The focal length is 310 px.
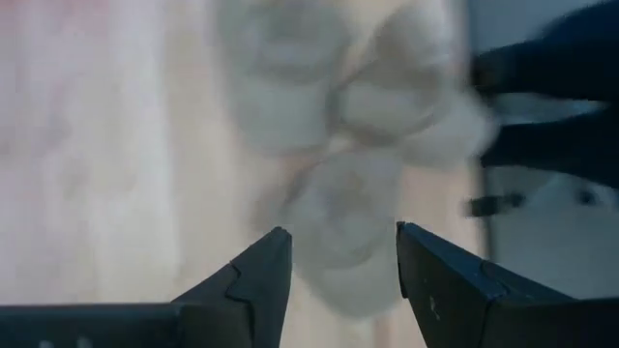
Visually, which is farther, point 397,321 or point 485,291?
point 397,321

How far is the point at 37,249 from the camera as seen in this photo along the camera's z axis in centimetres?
35.8

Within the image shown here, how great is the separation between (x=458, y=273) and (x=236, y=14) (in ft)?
1.43

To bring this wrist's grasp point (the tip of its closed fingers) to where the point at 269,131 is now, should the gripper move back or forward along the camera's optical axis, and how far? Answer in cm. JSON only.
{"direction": "forward", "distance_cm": 27.1}

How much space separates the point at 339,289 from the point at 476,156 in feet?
0.84

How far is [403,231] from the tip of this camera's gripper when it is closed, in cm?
2.2

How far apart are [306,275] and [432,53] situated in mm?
319

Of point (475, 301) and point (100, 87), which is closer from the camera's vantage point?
point (475, 301)

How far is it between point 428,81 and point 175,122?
0.33 m

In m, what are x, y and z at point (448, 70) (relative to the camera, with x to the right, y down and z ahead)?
(0.173, -0.136, 0.396)

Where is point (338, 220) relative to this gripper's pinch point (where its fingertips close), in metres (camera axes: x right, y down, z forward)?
(0.020, 0.031, 0.252)

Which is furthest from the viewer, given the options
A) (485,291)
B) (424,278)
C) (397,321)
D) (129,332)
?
(397,321)

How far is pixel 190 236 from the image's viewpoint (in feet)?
1.27

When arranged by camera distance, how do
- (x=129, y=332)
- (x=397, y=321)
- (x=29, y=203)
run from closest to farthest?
1. (x=129, y=332)
2. (x=29, y=203)
3. (x=397, y=321)

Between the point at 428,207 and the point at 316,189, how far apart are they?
0.600ft

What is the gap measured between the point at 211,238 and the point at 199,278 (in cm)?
5.2

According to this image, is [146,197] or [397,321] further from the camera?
[397,321]

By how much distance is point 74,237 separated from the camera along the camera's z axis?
0.37 meters

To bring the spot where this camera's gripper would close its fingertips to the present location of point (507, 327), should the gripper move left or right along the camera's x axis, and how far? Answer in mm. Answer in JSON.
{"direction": "right", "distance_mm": 24}

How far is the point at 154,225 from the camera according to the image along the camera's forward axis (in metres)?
0.38

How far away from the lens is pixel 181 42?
39.8cm

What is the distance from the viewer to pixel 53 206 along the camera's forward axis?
0.36 metres

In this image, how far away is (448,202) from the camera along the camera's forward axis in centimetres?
45.5

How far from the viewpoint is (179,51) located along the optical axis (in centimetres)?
39.7

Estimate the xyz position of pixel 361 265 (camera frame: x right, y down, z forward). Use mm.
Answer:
(57, 101, 361)

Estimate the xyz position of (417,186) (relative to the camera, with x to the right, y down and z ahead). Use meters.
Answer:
(0.151, 0.012, 0.447)

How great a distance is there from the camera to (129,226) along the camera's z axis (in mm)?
377
